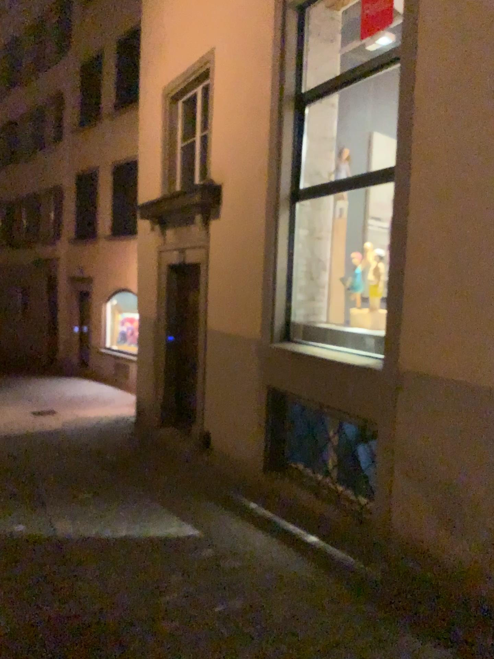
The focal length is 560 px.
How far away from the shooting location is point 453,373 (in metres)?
3.27

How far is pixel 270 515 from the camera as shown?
4445mm

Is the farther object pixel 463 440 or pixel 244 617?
pixel 463 440

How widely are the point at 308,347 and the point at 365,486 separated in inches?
46.3

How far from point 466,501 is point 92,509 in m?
2.90

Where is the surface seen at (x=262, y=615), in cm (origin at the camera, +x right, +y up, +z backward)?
(9, -158, -300)

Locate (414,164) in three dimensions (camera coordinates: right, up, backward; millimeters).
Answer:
(1074, 1005, -3549)

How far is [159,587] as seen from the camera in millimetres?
3318

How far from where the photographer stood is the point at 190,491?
4.95 metres

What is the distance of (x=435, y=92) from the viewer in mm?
3404

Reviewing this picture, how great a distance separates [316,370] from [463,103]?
2188mm

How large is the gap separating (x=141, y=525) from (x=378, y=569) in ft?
5.88

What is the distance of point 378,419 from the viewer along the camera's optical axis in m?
3.84

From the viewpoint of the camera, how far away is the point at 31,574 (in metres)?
3.47

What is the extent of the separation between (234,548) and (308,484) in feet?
3.80

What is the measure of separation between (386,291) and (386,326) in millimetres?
242

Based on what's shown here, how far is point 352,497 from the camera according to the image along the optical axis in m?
4.27

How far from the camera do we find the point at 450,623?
2900 mm

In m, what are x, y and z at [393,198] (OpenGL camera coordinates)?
(0.98, 0.82, -3.69)
